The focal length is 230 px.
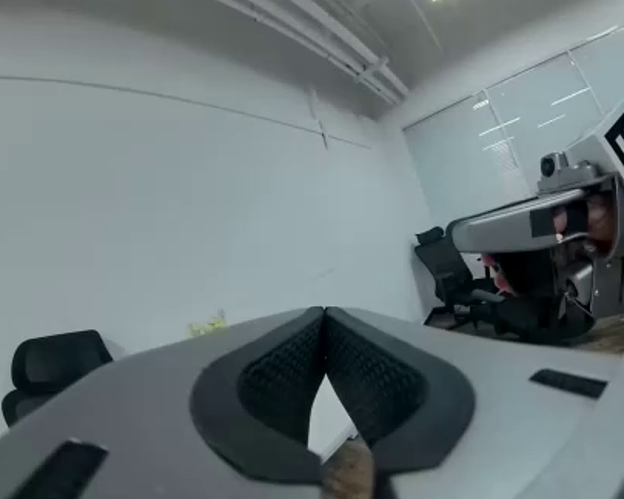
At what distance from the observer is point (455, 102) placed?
80.34 inches

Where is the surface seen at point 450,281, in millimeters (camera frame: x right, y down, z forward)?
(1384, 371, 2171)

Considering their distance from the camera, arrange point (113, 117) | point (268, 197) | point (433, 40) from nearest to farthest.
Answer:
point (113, 117) → point (268, 197) → point (433, 40)

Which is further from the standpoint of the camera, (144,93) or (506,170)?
(506,170)

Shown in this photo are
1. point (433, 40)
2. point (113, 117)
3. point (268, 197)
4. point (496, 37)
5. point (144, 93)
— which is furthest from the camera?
point (433, 40)

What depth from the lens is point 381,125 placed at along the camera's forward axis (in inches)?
105.28

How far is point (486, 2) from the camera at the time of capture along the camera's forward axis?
1291mm

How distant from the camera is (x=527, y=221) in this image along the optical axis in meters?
0.121

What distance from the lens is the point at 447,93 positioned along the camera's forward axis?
2.066 metres

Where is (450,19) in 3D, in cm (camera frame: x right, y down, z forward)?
(171.6, -271.4, 164.7)

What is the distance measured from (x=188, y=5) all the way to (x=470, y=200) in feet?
10.540

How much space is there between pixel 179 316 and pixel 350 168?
165.7 cm

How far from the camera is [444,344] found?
0.237 feet

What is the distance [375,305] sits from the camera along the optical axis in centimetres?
180.3

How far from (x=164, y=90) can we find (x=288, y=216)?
0.946 metres

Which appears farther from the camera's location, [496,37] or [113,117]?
[496,37]

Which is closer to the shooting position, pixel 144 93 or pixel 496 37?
pixel 144 93

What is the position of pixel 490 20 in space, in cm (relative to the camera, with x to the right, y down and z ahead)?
(208.5, -249.2, 137.8)

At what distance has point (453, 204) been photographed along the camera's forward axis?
2436 mm

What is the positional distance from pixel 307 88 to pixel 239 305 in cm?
175.1

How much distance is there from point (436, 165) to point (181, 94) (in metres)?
2.690

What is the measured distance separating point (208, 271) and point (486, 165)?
2.794 m

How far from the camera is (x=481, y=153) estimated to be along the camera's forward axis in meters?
2.061
